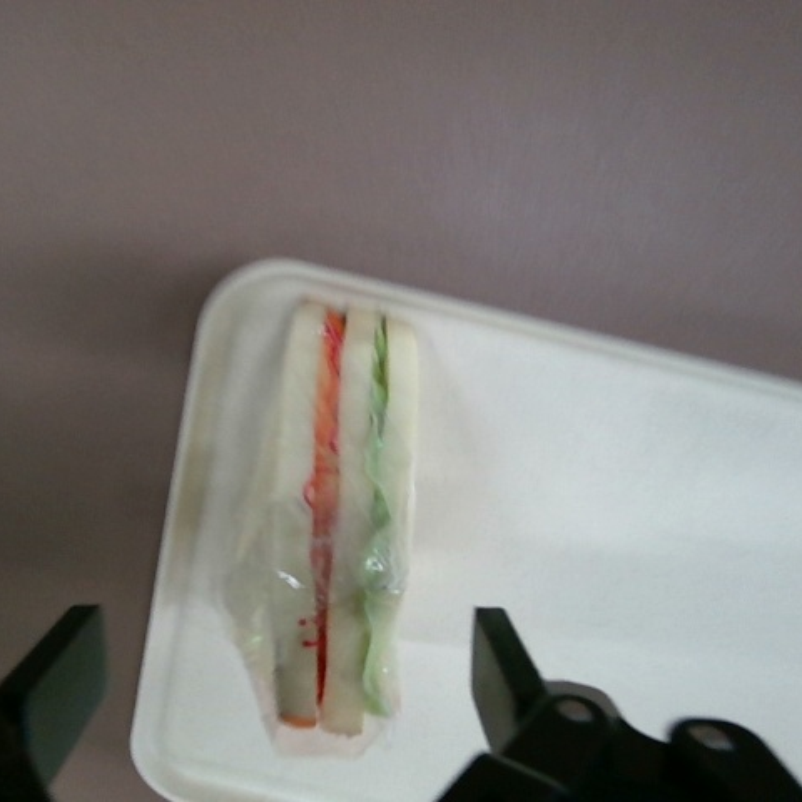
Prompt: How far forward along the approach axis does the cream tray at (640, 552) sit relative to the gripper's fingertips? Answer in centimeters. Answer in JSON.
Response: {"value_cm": 11.0}

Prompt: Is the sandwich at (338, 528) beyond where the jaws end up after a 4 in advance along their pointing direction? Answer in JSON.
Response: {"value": false}

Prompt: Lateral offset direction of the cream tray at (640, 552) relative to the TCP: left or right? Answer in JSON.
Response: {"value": "right"}

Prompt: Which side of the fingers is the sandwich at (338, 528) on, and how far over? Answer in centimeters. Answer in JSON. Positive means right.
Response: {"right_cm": 1.1}

